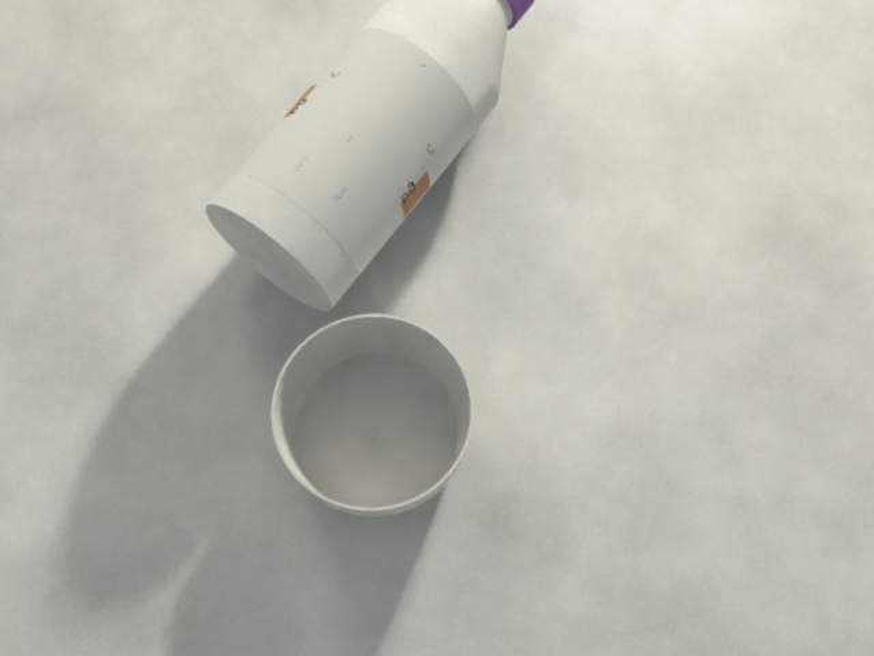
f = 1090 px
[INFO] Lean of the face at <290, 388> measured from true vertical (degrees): 6°
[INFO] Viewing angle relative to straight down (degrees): 19°
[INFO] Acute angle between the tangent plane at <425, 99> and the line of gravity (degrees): 58°
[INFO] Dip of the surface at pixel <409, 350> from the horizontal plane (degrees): 79°
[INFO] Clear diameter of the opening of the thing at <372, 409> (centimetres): 6.8 centimetres
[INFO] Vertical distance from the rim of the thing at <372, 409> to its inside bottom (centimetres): 3.2 centimetres
